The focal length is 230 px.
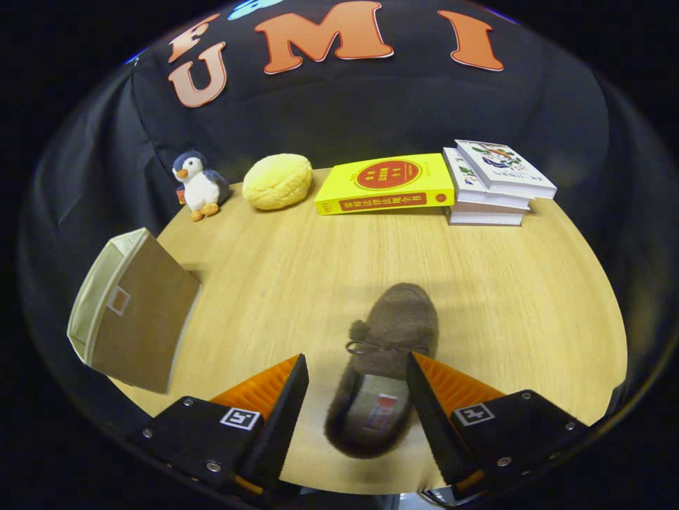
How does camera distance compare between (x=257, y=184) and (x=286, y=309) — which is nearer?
(x=286, y=309)

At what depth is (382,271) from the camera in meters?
0.345

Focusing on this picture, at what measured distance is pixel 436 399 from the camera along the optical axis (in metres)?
0.080

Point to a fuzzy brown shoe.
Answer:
(385,368)

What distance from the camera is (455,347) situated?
0.238 metres

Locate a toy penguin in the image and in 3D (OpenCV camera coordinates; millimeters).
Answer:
(201, 185), at (-395, -227, 550)

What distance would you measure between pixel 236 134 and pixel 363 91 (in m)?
0.477

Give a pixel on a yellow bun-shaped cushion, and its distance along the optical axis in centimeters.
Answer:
(279, 181), 45.9 centimeters

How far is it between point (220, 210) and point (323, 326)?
511mm

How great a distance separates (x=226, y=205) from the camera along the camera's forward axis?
609mm

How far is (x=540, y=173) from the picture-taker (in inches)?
12.28

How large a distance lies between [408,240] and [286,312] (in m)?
0.237

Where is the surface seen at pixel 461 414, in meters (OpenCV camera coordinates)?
(0.045, 0.069, 0.058)

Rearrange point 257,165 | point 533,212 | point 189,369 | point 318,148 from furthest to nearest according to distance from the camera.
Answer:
point 318,148 > point 257,165 > point 533,212 > point 189,369

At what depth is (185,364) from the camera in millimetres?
287

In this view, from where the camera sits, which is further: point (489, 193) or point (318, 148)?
point (318, 148)

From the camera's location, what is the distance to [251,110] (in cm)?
57.6

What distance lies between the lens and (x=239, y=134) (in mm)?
668

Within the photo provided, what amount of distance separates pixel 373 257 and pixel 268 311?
19.3 centimetres

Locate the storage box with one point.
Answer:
(134, 315)

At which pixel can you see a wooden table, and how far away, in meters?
(498, 297), 0.266 meters

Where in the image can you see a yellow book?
[386,184]

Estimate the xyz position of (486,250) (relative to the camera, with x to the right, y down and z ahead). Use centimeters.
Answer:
(24.1, -1.1, 32.6)
